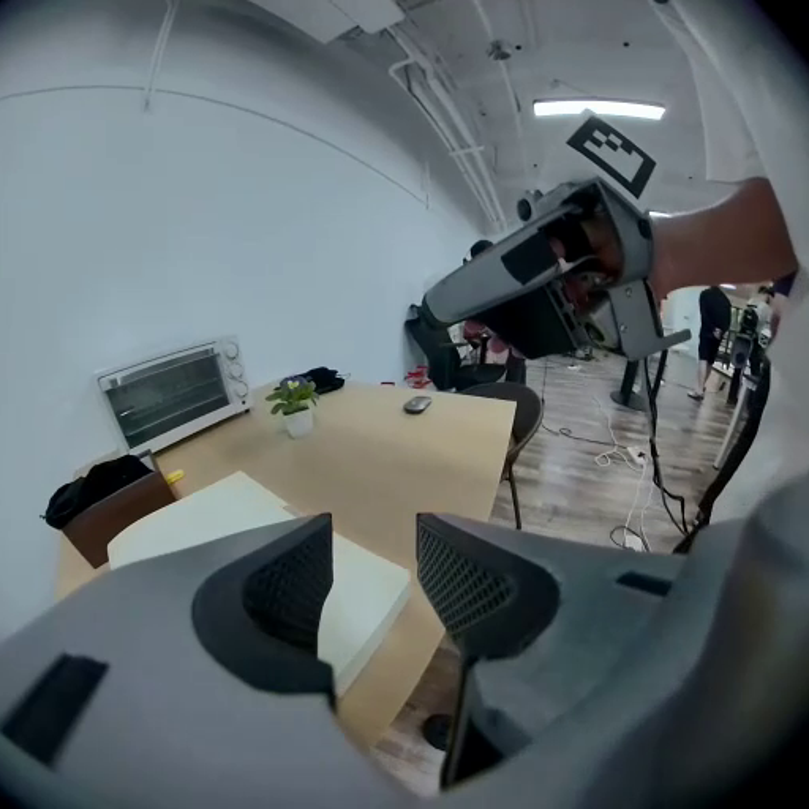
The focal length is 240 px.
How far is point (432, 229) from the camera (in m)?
2.269
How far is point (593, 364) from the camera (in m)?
3.052
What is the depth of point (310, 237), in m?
1.119
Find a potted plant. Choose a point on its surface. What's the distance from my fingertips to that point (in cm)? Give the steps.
Where the fingertips would meet: pixel (389, 509), depth ≈ 11.0 cm
Potted plant: pixel (294, 394), depth ≈ 53.2 cm
Forward = object depth - fingertip depth = 53.2 - 11.0 = 42.2 cm
Right of the fingertips ≈ -18.8 cm
Down from the fingertips ≈ -6.7 cm
Total distance = √(forward² + right² + down²) = √(42.2² + (-18.8)² + (-6.7)²) = 46.7 cm
